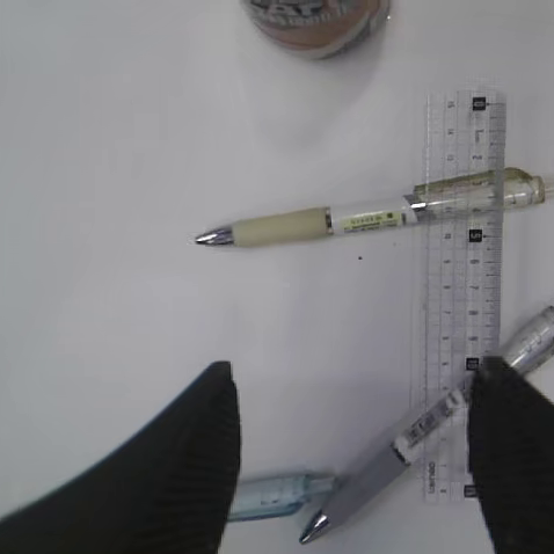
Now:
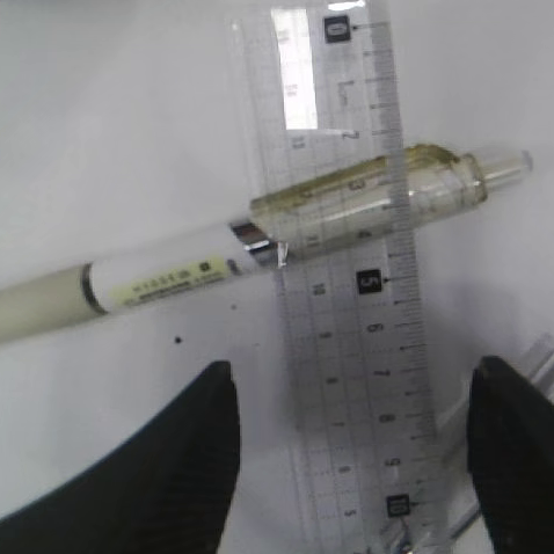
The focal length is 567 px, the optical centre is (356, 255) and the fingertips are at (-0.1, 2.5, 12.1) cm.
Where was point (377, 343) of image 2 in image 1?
[474, 270]
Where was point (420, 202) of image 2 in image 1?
[508, 197]
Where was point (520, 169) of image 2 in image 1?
out of view
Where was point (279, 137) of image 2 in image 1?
[440, 154]
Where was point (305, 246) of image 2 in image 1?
[443, 212]
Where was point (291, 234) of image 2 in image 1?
[437, 205]
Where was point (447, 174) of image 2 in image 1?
[525, 185]
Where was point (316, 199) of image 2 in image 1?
[454, 188]
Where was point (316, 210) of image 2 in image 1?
[453, 194]
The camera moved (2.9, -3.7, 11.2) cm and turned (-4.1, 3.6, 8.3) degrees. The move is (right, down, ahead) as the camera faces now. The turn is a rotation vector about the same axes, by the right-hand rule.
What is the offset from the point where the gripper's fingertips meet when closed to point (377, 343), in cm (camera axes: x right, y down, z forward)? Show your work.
In image 1: (474, 270)
Lens distortion: small
With the camera's turn undone = (474, 270) rotated by (4.1, -3.6, -8.3) degrees = (436, 215)
Disparity in y = 215 - 343 = -128 px
Pixels from centre = 215 - 255 = -40 px
Depth = (focal length * move down - pixels from centre * move ahead) / disparity = (567 * (-3.7) - (-40) * 11.2) / (-128) = (-2097.9 - (-448)) / (-128) = -1649.9 / (-128) = 12.9 cm
Right of the camera = (x - centre x) * depth / focal length = (377 - 356) * 12.9 / 567 = 0.5 cm
Down from the camera = (y - centre y) * depth / focal length = (343 - 255) * 12.9 / 567 = 2.0 cm
From the fingertips = (right, down, depth) - fingertips = (0.5, 2.0, 12.9) - (-0.1, 2.5, 12.1) = (0.6, -0.5, 0.8) cm
Would the fingertips close on that exact spot? maybe
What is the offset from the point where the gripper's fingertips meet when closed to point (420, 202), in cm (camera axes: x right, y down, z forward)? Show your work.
In image 1: (508, 197)
Lens distortion: small
With the camera's turn undone = (508, 197) rotated by (4.1, -3.6, -8.3) degrees = (459, 138)
Disparity in y = 138 - 202 = -64 px
Pixels from centre = 138 - 255 = -117 px
Depth = (focal length * move down - pixels from centre * move ahead) / disparity = (567 * (-3.7) - (-117) * 11.2) / (-64) = (-2097.9 - (-1310.4)) / (-64) = -787.5 / (-64) = 12.3 cm
Right of the camera = (x - centre x) * depth / focal length = (420 - 356) * 12.3 / 567 = 1.4 cm
Down from the camera = (y - centre y) * depth / focal length = (202 - 255) * 12.3 / 567 = -1.1 cm
From the fingertips = (right, down, depth) - fingertips = (1.4, -1.1, 12.3) - (-0.1, 2.5, 12.1) = (1.5, -3.6, 0.2) cm
Would the fingertips close on that exact spot? no
